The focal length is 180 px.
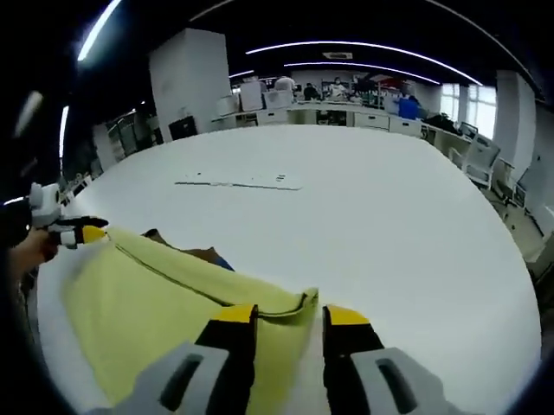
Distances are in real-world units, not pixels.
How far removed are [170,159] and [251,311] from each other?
0.702m

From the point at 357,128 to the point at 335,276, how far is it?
0.738 meters

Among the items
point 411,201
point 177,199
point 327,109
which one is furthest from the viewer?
point 327,109

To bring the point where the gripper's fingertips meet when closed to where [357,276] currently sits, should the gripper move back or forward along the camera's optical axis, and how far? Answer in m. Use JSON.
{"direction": "forward", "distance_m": 0.022}

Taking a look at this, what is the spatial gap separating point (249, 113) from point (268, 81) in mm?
3543

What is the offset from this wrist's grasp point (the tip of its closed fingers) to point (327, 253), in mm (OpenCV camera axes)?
(30, -23, 47)

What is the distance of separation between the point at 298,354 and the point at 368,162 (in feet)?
1.242

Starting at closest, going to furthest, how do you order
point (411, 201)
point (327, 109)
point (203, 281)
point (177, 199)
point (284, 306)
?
point (284, 306) < point (203, 281) < point (411, 201) < point (177, 199) < point (327, 109)

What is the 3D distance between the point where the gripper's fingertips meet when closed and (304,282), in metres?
0.024

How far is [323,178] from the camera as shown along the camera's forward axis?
30.4 cm

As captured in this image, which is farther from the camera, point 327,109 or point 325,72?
point 325,72

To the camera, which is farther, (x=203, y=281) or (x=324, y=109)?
(x=324, y=109)

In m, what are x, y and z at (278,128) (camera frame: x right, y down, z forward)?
(-0.033, -0.410, 0.733)

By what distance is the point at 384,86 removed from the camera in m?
3.820

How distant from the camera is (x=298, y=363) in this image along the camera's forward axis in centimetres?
9.4

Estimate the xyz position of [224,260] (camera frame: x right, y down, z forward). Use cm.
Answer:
(-6.2, 4.0, 17.4)

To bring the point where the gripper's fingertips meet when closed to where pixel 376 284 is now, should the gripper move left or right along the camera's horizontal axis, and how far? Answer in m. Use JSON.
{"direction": "right", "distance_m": 0.069}

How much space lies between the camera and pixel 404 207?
0.224m

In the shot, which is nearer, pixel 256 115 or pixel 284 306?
pixel 284 306

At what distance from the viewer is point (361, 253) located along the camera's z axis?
17.0 cm

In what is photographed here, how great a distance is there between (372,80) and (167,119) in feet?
18.151

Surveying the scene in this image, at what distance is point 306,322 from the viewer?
0.372 ft

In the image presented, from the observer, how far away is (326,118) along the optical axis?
12.404ft

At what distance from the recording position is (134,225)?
0.795 ft

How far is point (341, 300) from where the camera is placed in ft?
0.438

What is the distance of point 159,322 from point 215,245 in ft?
0.352

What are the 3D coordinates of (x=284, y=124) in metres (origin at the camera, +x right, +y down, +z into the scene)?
(-0.015, -1.115, 1.889)
